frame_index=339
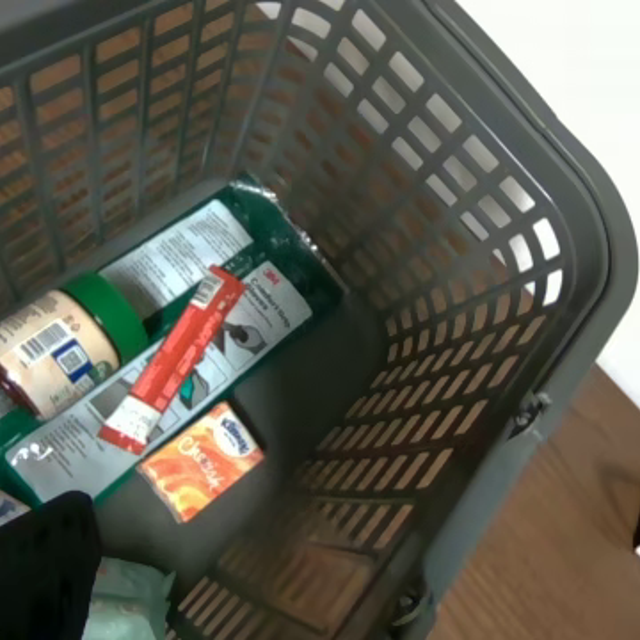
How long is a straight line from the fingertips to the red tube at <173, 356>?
Around 36.8 centimetres to the red tube at <173, 356>.
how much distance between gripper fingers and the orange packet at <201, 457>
roughly 34.2 centimetres
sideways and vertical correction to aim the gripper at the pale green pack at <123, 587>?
Translate 15.3 centimetres to the left and 23.8 centimetres down.
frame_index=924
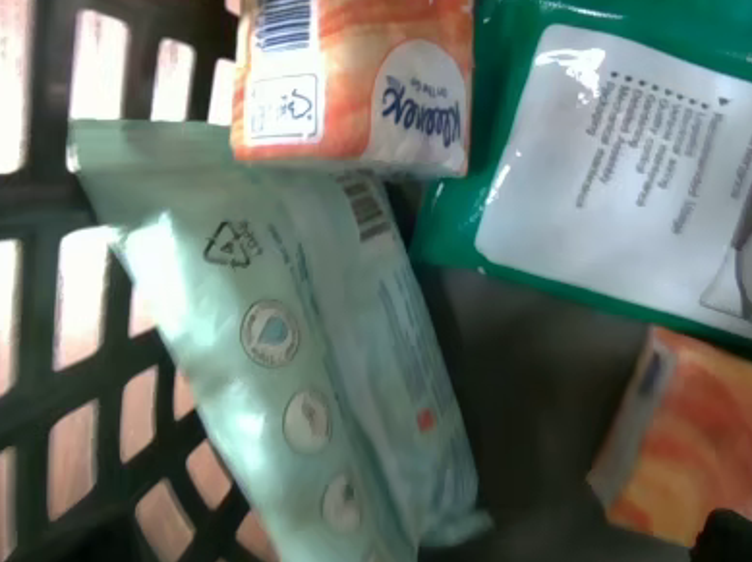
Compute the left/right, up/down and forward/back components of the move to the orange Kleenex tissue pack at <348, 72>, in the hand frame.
Looks like 1.0 centimetres to the left, 6.3 centimetres up and 5.1 centimetres forward.
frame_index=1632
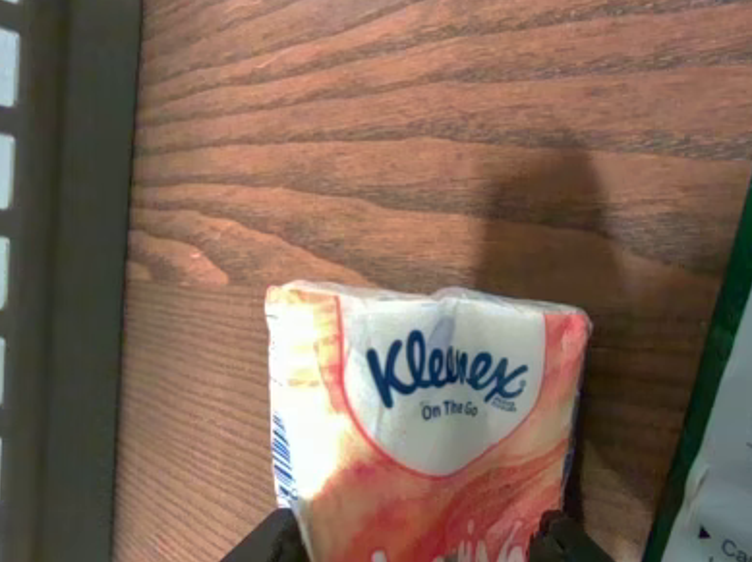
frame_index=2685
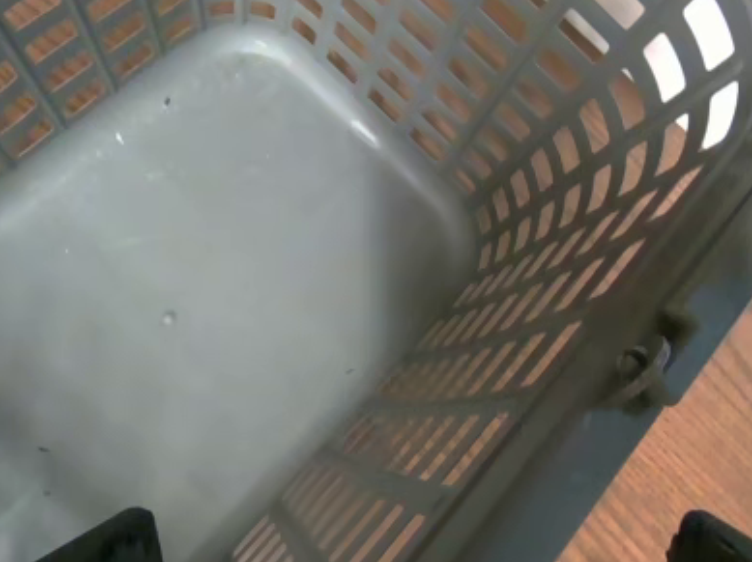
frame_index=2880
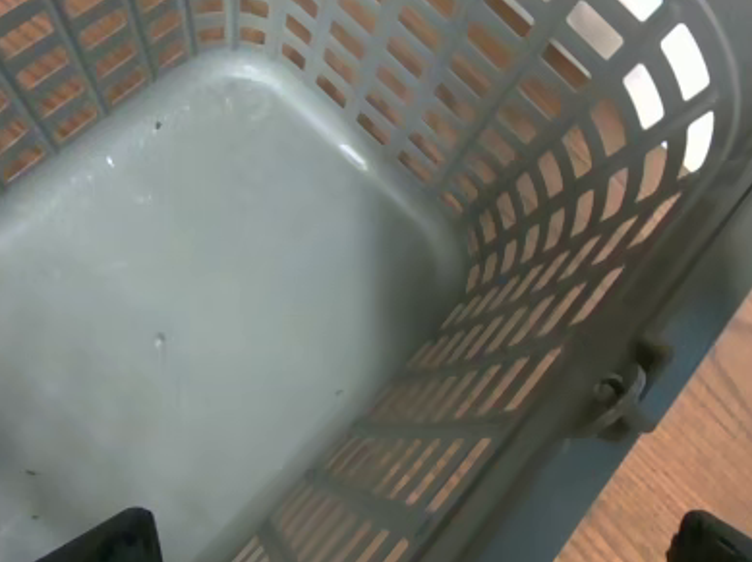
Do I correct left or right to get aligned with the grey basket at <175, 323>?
Confirmed: left.
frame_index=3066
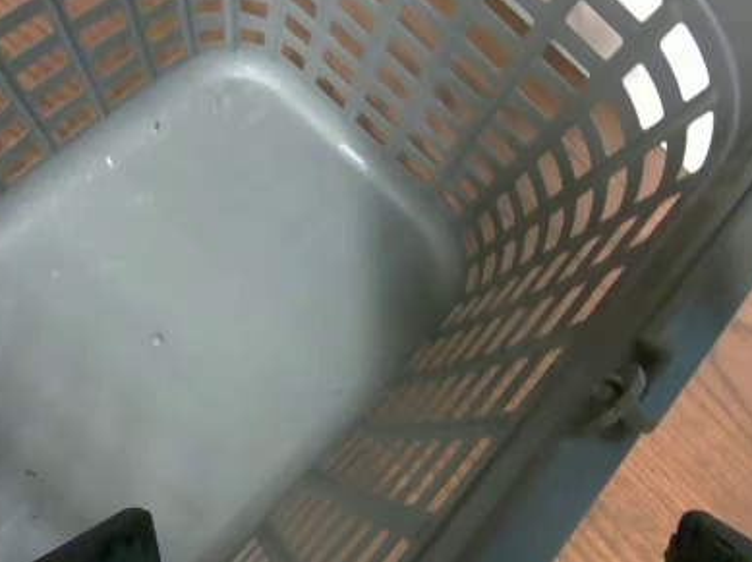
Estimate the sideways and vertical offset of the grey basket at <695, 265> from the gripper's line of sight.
I'd say 6.9 centimetres to the right and 1.9 centimetres up.
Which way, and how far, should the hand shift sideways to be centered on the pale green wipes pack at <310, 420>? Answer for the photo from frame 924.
Approximately 1.9 centimetres to the left.
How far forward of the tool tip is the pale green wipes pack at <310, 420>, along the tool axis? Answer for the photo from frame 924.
3.4 centimetres in the pointing direction.
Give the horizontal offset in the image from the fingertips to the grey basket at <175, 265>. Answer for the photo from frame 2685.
Just about 13.7 centimetres to the left.
